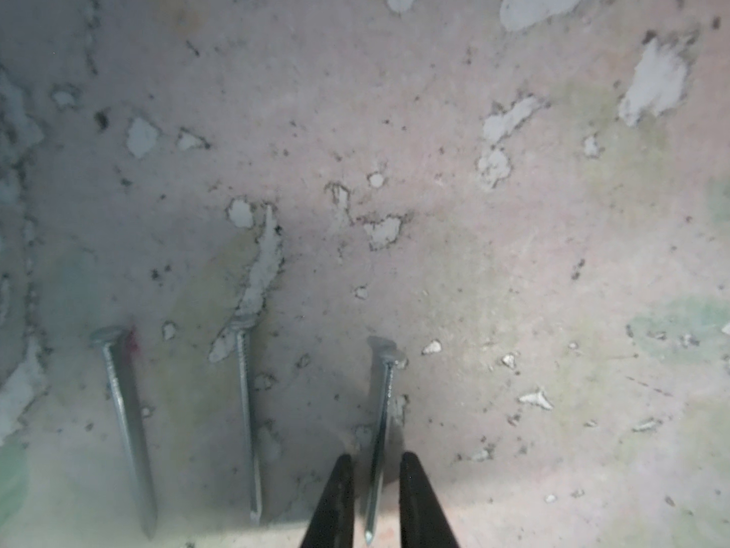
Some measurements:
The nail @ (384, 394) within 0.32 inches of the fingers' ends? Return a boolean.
False
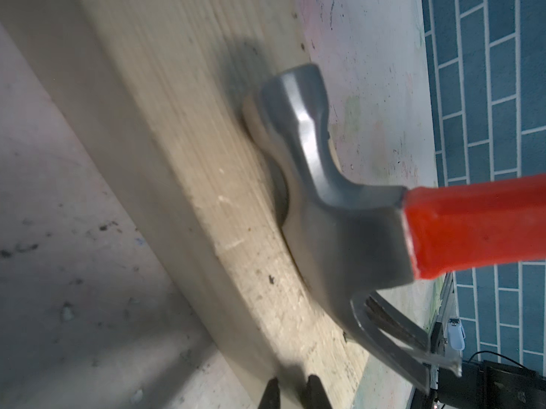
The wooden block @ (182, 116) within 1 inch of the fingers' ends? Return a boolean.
False
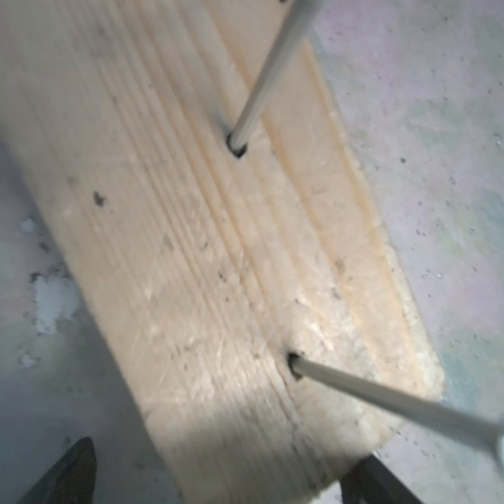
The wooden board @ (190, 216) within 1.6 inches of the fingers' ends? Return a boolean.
False
